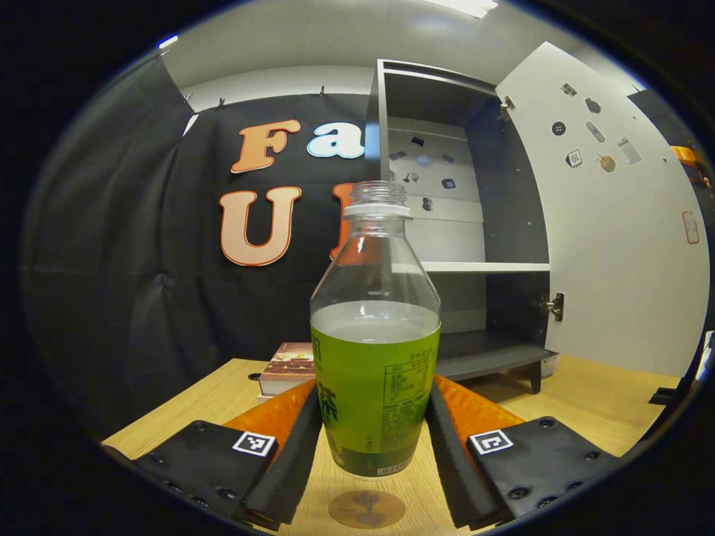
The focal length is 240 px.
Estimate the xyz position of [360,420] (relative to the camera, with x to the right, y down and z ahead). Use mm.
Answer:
(0, 83, 92)

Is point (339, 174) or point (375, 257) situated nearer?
point (375, 257)

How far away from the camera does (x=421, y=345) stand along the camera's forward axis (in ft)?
0.302

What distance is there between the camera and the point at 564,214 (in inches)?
12.64

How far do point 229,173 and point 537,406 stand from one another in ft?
4.114

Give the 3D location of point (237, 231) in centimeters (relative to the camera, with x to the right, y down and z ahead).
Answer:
(-43.3, -15.0, 77.0)

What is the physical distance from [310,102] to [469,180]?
0.851 m

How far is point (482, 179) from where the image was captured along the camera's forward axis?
0.637 m

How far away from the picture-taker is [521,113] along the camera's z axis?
35.8 centimetres

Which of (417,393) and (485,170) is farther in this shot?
(485,170)

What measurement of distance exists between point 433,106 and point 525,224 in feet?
1.702

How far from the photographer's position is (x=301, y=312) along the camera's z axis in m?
0.781

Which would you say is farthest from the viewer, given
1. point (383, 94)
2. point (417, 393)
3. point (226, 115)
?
point (226, 115)

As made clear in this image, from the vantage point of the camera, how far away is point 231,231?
768mm

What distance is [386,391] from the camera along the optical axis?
0.293ft

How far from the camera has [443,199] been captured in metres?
0.664

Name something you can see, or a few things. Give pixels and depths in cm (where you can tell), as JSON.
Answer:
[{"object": "coaster", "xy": [366, 509]}, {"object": "bottle", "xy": [374, 373], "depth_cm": 8.9}]

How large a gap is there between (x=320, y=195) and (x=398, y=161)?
299 mm
